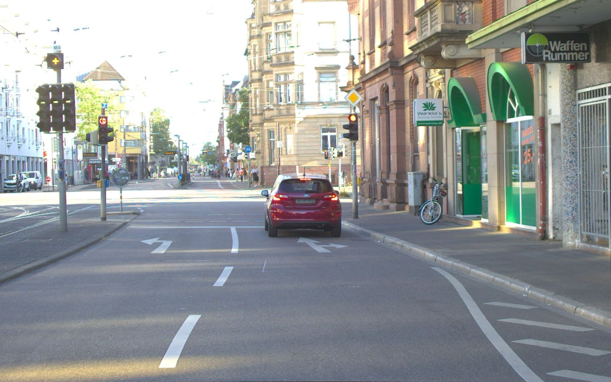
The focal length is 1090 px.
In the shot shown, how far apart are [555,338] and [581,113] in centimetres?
935

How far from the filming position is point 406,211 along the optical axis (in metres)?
35.0

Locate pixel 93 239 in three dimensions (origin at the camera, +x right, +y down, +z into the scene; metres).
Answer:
(-4.49, 1.11, 23.31)

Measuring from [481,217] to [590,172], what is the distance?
9.01 metres

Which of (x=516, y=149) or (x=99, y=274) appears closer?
(x=99, y=274)

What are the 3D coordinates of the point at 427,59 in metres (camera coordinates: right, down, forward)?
(3.52, -3.60, 30.87)

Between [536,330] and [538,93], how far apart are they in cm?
1163

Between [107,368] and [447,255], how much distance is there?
11035 millimetres

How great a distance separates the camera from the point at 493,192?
25340 mm

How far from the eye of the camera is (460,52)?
24820 mm

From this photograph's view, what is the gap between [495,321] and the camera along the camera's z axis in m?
11.2

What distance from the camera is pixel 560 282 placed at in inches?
563

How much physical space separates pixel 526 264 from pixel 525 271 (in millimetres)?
1149

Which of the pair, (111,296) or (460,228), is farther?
(460,228)

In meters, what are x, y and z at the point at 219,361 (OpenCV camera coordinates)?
(-0.68, 1.40, 8.80)

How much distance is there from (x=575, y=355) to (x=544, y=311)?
295 cm

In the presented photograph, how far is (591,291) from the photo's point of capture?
1323cm

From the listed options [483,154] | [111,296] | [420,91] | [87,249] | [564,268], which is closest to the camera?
[111,296]

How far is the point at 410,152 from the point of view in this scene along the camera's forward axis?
115ft

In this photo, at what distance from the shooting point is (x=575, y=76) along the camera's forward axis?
18.6 m

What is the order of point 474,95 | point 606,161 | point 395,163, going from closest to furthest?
point 606,161 < point 474,95 < point 395,163

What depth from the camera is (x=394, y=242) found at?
76.5 feet

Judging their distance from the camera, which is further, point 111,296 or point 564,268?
point 564,268
